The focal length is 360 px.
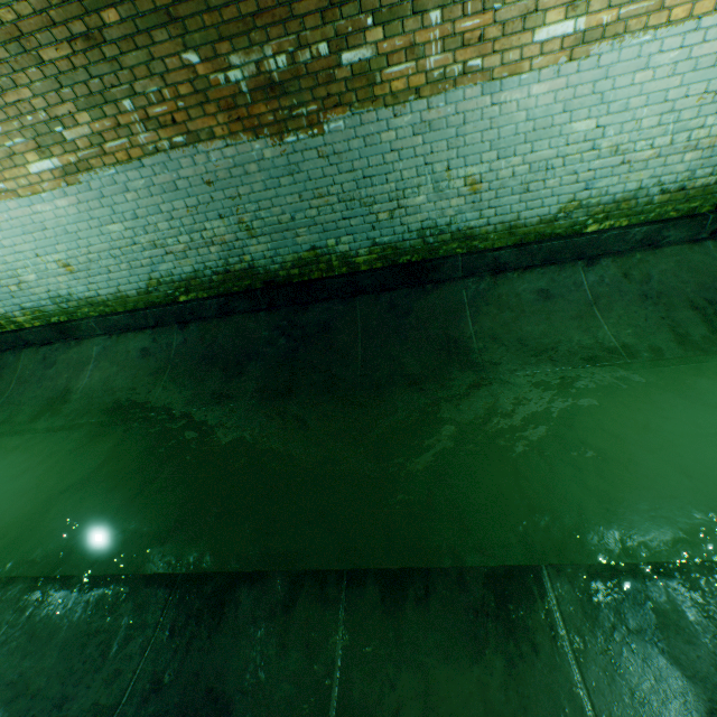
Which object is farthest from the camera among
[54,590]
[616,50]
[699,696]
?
[616,50]

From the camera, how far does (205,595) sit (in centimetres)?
248

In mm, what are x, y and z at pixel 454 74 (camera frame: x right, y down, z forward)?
(827, -2452, 3096)

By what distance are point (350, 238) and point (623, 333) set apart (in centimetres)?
297

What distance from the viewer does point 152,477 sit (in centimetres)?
355

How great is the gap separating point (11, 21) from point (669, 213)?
6244mm

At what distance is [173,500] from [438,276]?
3638 mm

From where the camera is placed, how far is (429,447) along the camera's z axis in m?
3.15

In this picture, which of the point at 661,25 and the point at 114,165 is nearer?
the point at 661,25

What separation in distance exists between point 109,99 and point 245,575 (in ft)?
14.0

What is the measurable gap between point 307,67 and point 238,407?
10.8 feet

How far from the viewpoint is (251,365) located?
430 centimetres

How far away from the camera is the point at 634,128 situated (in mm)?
3301

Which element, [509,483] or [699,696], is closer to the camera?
[699,696]

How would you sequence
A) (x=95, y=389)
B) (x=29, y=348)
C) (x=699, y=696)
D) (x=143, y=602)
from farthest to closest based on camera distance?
(x=29, y=348) > (x=95, y=389) > (x=143, y=602) > (x=699, y=696)

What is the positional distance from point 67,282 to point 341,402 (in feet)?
13.2

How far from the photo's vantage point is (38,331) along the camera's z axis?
5.16 m

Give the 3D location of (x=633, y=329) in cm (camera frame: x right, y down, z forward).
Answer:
(267, -28, 348)

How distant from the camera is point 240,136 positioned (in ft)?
11.4

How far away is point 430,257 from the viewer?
13.9 feet

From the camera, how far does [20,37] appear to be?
2.97 metres

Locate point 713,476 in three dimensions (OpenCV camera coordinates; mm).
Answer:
(2471, 824, 2498)

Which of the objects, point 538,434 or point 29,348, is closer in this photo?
point 538,434
